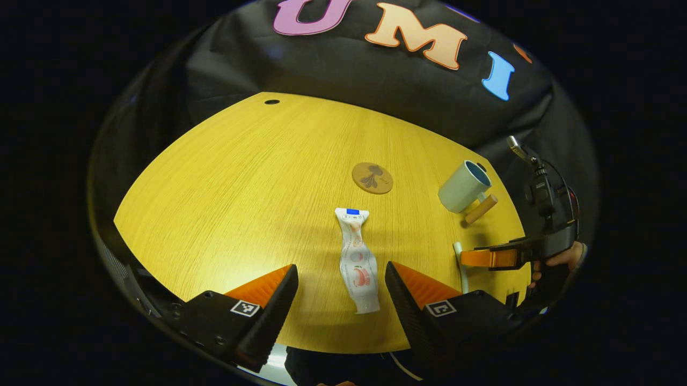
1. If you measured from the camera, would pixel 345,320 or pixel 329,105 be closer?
Pixel 345,320.
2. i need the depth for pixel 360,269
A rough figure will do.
17 centimetres.
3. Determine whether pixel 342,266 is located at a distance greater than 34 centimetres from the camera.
No.
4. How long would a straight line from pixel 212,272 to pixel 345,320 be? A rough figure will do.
17 centimetres.
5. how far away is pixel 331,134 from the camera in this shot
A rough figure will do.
37 centimetres.
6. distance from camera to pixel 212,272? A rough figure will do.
14 centimetres.
